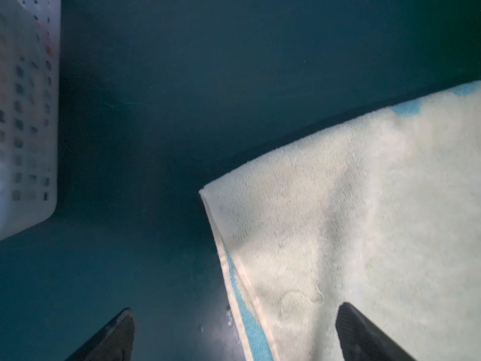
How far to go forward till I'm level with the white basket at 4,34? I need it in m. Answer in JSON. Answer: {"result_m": 0.086}
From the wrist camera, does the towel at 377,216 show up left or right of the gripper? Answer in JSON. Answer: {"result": "right"}
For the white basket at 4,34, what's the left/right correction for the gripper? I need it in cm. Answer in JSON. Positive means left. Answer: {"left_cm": 13.3}
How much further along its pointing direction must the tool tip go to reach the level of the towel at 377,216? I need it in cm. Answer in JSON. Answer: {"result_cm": 7.6}
